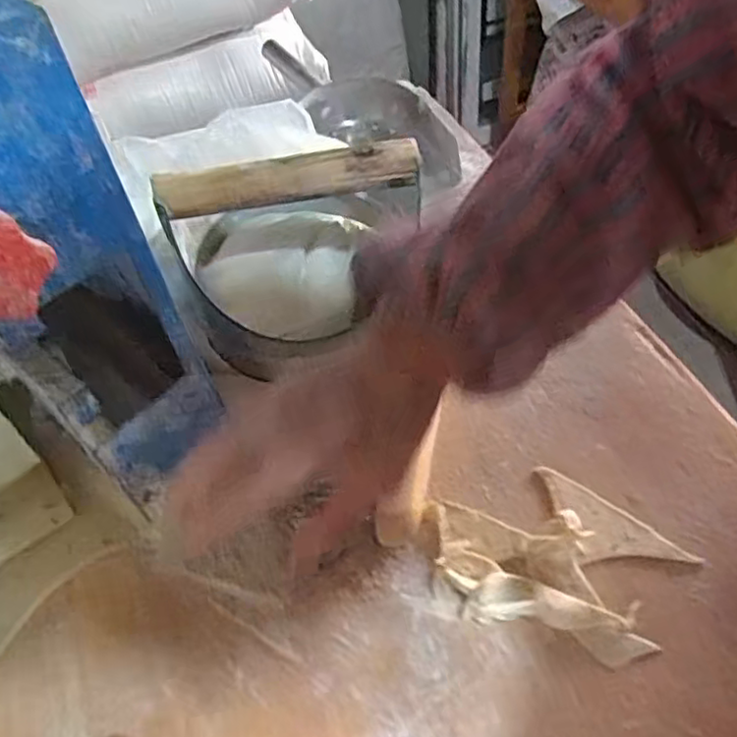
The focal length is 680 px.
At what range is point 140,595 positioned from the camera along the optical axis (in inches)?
16.71

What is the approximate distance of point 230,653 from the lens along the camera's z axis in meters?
0.397

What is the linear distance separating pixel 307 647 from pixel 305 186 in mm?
284

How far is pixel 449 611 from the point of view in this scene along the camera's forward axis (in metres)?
0.400

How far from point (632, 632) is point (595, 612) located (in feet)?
0.072

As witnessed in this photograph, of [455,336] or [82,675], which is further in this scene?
[82,675]

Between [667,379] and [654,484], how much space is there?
0.088m

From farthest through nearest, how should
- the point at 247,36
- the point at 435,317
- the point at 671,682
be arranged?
1. the point at 247,36
2. the point at 671,682
3. the point at 435,317

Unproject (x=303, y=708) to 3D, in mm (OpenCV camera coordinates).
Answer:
(-36, 189, 377)

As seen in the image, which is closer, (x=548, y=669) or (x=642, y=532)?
(x=548, y=669)

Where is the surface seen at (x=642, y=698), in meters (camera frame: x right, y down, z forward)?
(0.147, 0.178, 0.365)

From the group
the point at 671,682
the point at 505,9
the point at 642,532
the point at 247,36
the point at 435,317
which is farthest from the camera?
the point at 505,9

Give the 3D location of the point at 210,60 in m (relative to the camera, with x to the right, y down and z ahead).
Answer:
(-0.237, -0.464, 1.020)

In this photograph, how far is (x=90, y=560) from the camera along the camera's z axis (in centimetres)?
44.2

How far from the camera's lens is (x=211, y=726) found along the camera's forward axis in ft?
1.228

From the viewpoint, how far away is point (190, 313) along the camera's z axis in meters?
0.500

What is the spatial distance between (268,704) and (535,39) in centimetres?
216.7

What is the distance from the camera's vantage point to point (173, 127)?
3.503 feet

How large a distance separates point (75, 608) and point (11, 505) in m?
0.085

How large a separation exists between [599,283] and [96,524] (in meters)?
0.352

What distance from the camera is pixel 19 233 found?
261mm

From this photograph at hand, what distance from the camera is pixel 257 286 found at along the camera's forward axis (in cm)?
52.1

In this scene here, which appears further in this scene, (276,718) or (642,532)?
(642,532)
